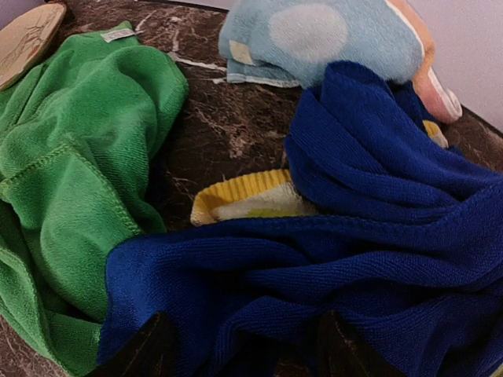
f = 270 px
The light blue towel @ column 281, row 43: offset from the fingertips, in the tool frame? right by 2.0 cm, then up by 10.3 cm, then forward by 9.5 cm
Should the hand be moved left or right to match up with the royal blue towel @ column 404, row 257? right
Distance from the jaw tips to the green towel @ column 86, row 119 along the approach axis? 10.4 cm
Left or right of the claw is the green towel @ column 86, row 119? left
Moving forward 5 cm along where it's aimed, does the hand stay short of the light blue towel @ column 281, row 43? yes
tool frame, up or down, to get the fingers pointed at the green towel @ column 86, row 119 up
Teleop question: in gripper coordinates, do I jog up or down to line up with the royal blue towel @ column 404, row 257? up
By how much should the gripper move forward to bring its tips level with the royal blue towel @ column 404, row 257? 0.6 cm
